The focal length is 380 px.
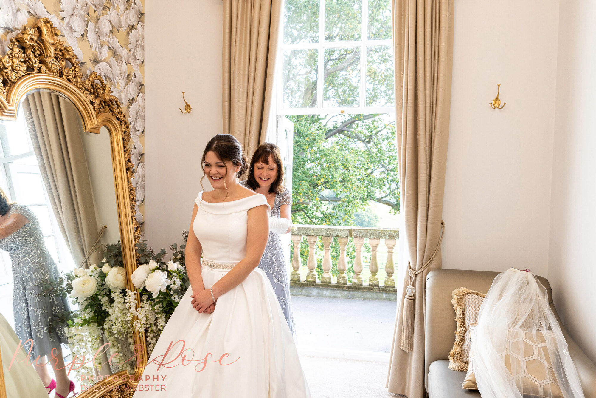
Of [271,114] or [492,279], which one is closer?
[492,279]

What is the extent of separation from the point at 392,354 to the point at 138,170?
2.28 metres

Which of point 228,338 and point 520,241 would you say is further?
point 520,241

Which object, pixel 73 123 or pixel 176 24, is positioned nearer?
pixel 73 123

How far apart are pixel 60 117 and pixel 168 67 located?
113 cm

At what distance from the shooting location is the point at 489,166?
2.51 m

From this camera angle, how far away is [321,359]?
119 inches

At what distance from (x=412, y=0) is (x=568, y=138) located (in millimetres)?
1273

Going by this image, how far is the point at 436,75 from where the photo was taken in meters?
2.46

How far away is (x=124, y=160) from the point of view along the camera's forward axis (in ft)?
7.99

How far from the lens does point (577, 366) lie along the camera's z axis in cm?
165

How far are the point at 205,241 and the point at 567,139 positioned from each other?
2.10m

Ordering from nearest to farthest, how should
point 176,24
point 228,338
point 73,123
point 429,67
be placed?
point 228,338, point 73,123, point 429,67, point 176,24

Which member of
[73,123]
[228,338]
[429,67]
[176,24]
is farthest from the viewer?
[176,24]

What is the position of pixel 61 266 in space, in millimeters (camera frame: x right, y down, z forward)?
(-1217, 346, 1944)

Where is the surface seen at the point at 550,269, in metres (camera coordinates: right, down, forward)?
(1.61, 0.45, 2.41)

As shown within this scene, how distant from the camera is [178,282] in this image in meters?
2.25

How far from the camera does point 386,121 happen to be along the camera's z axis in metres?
6.21

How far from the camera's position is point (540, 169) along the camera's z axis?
2443mm

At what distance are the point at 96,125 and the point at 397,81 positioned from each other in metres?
1.91

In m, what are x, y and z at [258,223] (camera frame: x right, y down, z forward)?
(-0.17, 0.11, 1.67)

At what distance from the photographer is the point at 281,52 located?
2.89 metres

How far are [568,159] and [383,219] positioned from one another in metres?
4.32
